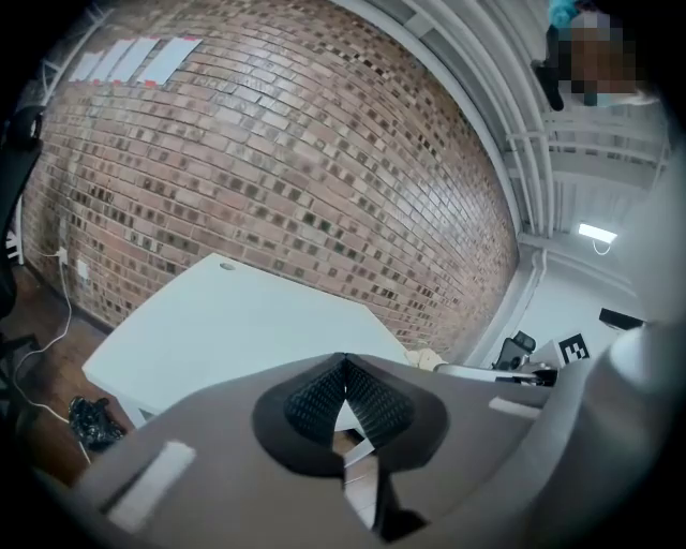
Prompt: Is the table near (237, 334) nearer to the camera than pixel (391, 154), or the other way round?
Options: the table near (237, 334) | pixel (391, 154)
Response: the table near (237, 334)

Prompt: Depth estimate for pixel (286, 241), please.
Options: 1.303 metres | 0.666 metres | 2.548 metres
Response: 0.666 metres

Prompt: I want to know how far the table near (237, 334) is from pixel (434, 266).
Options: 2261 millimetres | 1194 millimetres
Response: 1194 millimetres

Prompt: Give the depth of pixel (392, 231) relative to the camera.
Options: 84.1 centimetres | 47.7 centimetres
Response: 84.1 centimetres

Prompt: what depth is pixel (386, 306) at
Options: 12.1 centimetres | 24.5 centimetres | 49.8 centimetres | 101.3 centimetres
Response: 101.3 centimetres

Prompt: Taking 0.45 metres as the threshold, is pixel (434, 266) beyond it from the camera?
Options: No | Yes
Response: Yes

